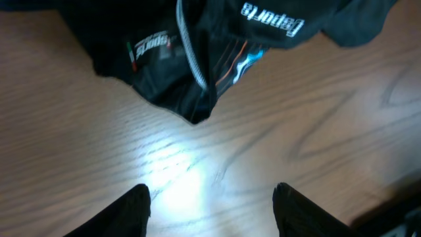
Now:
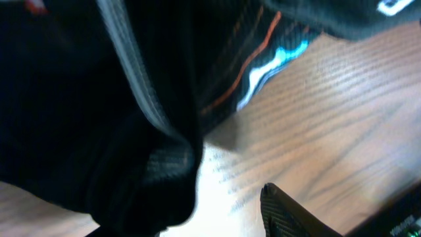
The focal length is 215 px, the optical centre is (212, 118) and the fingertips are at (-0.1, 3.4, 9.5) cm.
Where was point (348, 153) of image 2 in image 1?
[322, 123]
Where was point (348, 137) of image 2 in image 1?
[317, 111]
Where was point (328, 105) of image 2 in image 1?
[292, 87]
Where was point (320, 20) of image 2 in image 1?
[262, 40]
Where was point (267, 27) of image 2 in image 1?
[241, 47]
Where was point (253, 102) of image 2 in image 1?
[241, 80]
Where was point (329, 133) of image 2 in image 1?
[299, 106]
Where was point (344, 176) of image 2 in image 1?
[327, 143]
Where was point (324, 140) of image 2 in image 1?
[297, 110]
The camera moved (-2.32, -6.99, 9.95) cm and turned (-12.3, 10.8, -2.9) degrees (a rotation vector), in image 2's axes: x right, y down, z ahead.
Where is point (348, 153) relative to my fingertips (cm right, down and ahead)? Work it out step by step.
Match in image 1: (322, 123)
Lens distortion: small
With the camera's turn undone = (322, 123) rotated by (12.3, -10.8, 2.9) degrees = (277, 82)
Disparity in x = 277 - 348 = -71 px
Pixels from centre = 277 - 212 = 65 px
Depth = (focal length * move right - pixels from centre * move ahead) / disparity = (215 * (-2.32) - 65 * 9.95) / (-71) = (-498.8 - 646.75) / (-71) = -1145.55 / (-71) = 16.1 cm
Right of the camera ≈ 10.3 cm
Down from the camera ≈ 2.6 cm
From the fingertips = (right, down, depth) - fingertips = (10.3, 2.6, 16.1) - (-0.1, 3.4, 9.5) = (10.4, -0.8, 6.6) cm
Would the fingertips close on that exact spot? no
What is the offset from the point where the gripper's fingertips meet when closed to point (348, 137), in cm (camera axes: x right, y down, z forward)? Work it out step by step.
Match in image 1: (317, 111)
Lens distortion: small
With the camera's turn undone = (317, 111) rotated by (12.3, -10.8, 2.9) degrees = (274, 70)
Disparity in x = 274 - 348 = -74 px
Pixels from centre = 274 - 212 = 62 px
Depth = (focal length * move right - pixels from centre * move ahead) / disparity = (215 * (-2.32) - 62 * 9.95) / (-74) = (-498.8 - 616.9) / (-74) = -1115.7 / (-74) = 15.1 cm
Right of the camera ≈ 9.7 cm
Down from the camera ≈ 1.3 cm
From the fingertips = (right, down, depth) - fingertips = (9.7, 1.3, 15.1) - (-0.1, 3.4, 9.5) = (9.8, -2.1, 5.6) cm
Would the fingertips close on that exact spot? no
